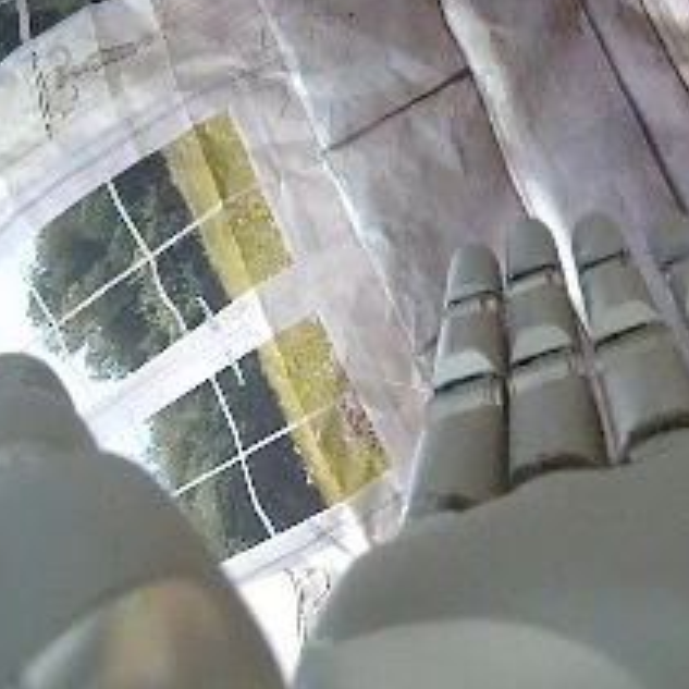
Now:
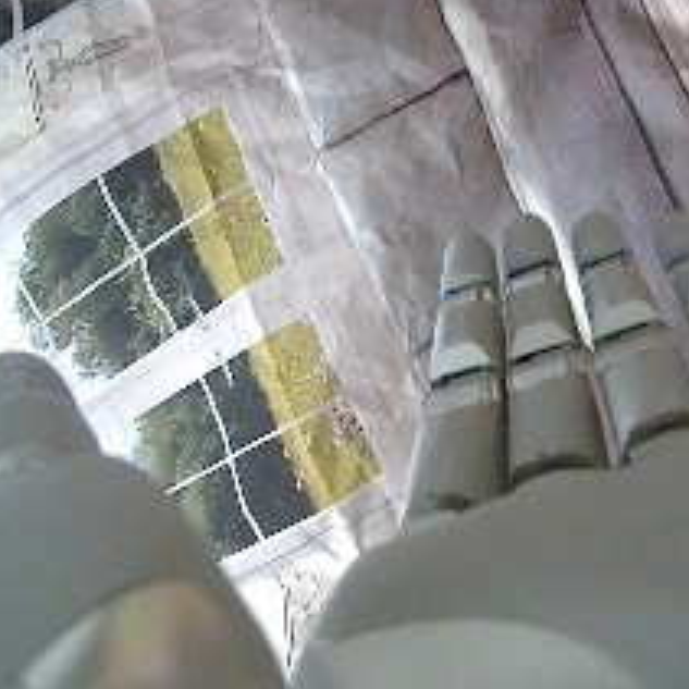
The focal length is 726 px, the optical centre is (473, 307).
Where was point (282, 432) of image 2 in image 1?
[293, 429]
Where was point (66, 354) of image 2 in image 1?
[78, 356]
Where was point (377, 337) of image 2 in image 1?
[384, 334]
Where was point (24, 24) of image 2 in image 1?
[31, 32]
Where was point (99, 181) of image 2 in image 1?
[109, 185]
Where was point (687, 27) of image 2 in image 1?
[686, 24]
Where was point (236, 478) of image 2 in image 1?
[248, 475]
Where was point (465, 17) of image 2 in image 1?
[466, 18]
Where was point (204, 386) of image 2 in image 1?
[213, 385]
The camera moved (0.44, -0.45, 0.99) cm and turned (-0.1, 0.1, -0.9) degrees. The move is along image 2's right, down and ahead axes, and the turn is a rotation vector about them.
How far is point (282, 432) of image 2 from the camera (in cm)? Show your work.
Match in image 1: (293, 429)
Lens distortion: small, but non-square pixels can throw off triangulation
Depth by eye ≈ 62.0 cm
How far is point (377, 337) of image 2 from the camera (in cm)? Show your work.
Match in image 1: (384, 334)
Lens distortion: small
Without the rotation = (384, 334) rotated by (0.1, -0.1, 0.9) degrees = (382, 331)
Disparity in y = 331 − 337 = -6 px, too small to triangulate
Depth by eye ≈ 62.9 cm
